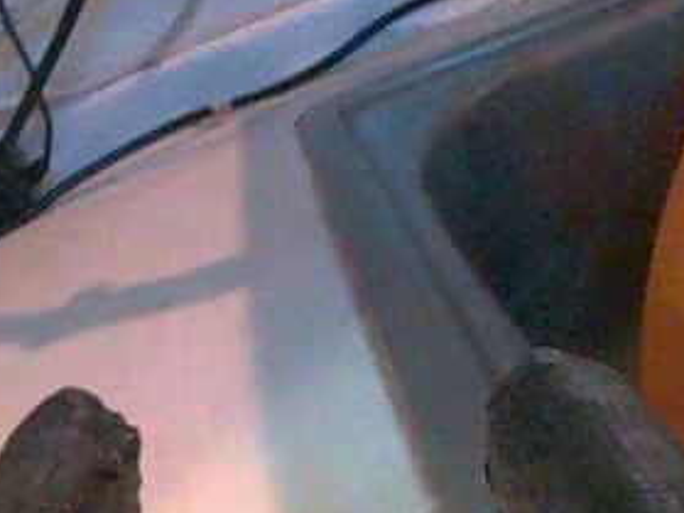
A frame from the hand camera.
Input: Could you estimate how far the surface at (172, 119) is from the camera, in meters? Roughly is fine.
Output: 0.55
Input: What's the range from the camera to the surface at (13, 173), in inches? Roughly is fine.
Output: 19
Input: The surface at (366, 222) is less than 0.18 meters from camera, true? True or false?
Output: False.
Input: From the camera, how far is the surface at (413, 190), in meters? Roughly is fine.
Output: 0.37
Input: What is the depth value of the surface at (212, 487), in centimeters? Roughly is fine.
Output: 24
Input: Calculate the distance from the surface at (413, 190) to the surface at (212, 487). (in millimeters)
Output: 163
